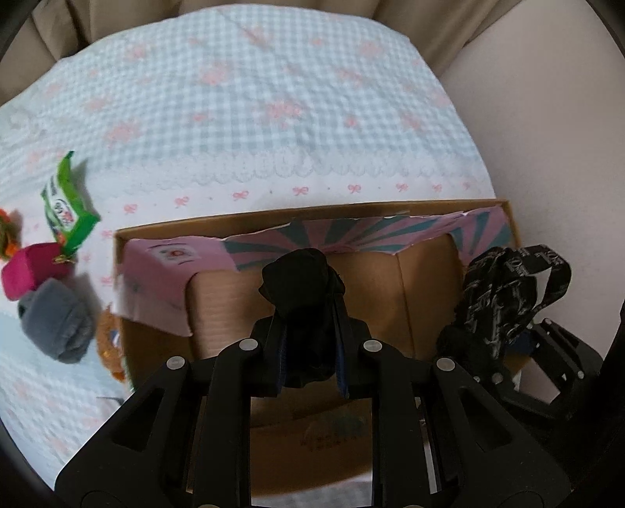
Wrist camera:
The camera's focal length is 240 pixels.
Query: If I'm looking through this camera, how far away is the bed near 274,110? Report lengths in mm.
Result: about 250 mm
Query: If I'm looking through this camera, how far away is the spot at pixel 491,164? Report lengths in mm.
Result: about 412 mm
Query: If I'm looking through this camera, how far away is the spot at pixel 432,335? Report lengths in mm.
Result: about 224 mm
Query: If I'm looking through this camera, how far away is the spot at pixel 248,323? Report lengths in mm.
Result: about 193 mm
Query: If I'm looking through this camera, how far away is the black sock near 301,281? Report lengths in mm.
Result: about 101 mm
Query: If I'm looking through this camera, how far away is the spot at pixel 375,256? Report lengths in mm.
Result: about 229 mm
